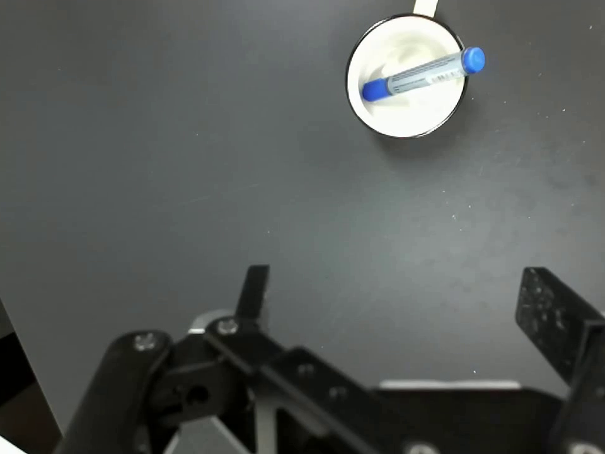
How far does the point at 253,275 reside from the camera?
14.5 centimetres

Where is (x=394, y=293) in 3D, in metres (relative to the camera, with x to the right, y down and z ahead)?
(0.098, 0.071, 0.494)

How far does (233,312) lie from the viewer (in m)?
0.535

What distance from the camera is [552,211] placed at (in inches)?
17.48

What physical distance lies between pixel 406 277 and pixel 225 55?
11.66 inches

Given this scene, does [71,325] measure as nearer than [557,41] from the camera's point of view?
No

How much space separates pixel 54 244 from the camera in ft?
1.857

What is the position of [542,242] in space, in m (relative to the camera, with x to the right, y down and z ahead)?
(0.237, 0.015, 0.452)

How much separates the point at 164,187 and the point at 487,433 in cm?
48.1

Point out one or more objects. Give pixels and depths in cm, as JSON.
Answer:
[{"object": "marker", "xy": [425, 74], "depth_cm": 36.3}]

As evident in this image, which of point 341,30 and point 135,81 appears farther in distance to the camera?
point 135,81

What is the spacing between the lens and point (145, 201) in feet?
1.733

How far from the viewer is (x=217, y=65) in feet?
1.565

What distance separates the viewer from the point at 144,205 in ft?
1.737

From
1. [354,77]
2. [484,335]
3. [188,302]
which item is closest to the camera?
[354,77]

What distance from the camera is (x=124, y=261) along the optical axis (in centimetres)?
55.1

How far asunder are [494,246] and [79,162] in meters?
0.462

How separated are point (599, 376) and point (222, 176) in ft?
1.463
